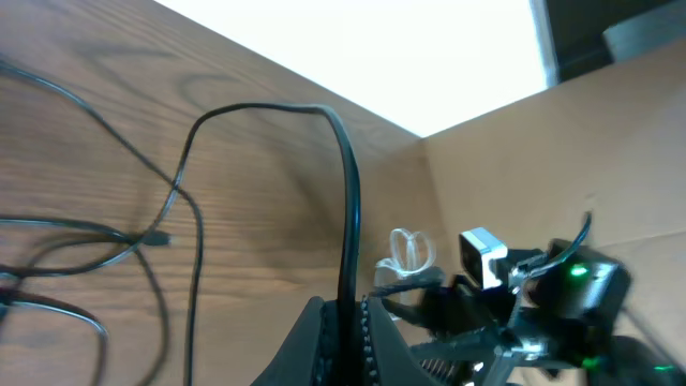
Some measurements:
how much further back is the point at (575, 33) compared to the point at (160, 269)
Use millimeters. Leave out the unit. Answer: 490
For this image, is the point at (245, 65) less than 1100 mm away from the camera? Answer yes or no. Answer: yes
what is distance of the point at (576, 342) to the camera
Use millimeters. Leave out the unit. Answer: 314
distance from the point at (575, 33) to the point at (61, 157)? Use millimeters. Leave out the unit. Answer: 995
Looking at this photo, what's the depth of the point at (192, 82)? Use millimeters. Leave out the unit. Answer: 410
